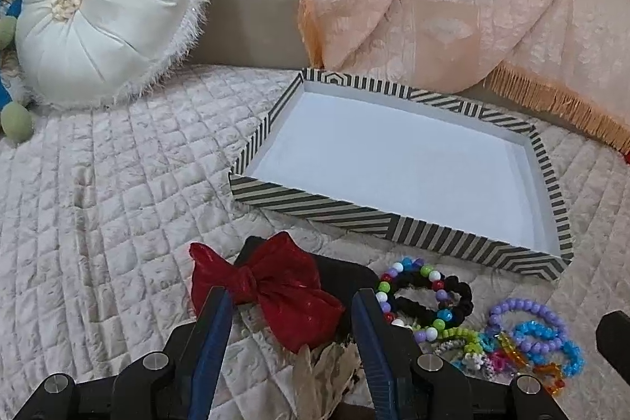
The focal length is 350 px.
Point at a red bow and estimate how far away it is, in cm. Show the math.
Position in the image: (278, 291)
Endpoints: (189, 250), (342, 315)
Size in the image = √((342 − 189)² + (315 − 250)²) = 166 px
Physical size ≈ 10.5 cm
Distance from the camera = focal length × physical size ÷ size in the image = 350 × 10.5 ÷ 166 = 22.1 cm
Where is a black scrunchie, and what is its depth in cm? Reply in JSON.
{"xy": [455, 286], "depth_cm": 25.0}
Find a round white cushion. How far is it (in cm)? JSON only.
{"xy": [105, 13], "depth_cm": 38.0}
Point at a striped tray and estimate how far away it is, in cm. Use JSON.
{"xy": [311, 206], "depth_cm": 29.1}
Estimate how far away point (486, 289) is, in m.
0.26
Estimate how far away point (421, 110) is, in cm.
41.5
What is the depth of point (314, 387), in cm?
18.0
